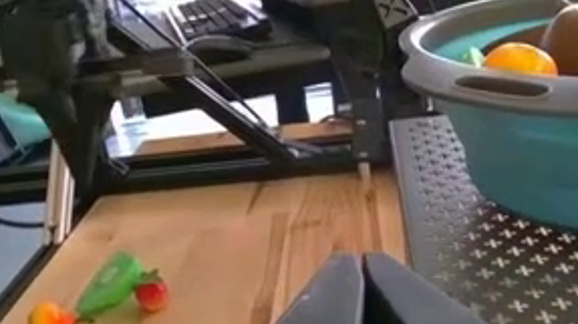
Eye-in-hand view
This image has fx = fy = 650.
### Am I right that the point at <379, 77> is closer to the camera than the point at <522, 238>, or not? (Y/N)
N

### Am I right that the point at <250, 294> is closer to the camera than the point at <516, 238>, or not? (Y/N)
N

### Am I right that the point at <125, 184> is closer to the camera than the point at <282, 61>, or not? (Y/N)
Y

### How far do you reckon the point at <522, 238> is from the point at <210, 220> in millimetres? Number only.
413

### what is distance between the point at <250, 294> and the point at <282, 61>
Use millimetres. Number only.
545

